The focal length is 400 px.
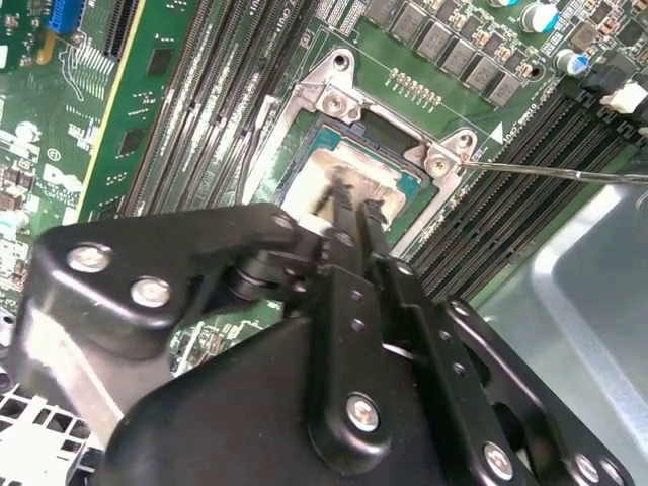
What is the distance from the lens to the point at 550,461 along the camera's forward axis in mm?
82

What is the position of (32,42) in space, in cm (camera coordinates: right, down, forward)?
(-8.9, -6.1, 12.2)

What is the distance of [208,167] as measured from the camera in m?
0.161

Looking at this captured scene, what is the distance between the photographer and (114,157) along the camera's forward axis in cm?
13.5

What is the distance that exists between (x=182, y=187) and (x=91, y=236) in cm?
9.8

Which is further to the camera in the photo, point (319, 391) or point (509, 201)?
point (509, 201)

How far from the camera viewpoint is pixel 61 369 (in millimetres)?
63

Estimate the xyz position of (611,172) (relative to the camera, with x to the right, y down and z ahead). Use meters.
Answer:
(0.117, -0.028, 0.161)

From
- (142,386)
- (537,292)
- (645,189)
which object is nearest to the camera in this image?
(142,386)

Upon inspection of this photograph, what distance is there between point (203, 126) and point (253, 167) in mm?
24

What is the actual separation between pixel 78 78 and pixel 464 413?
16.3cm

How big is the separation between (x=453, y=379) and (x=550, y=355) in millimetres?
99

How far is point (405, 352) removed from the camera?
0.092 meters

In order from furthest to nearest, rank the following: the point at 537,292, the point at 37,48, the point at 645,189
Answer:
the point at 537,292, the point at 645,189, the point at 37,48

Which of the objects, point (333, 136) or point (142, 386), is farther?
point (333, 136)

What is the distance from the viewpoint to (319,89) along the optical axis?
0.144m

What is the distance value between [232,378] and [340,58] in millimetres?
117

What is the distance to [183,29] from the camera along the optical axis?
0.128 meters

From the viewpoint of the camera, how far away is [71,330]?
0.207 feet

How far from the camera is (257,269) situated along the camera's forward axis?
0.104 meters

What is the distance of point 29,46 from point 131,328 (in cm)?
11.3

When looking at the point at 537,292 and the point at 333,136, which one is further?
the point at 537,292

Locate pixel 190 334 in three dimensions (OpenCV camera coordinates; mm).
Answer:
(-70, 50, 214)
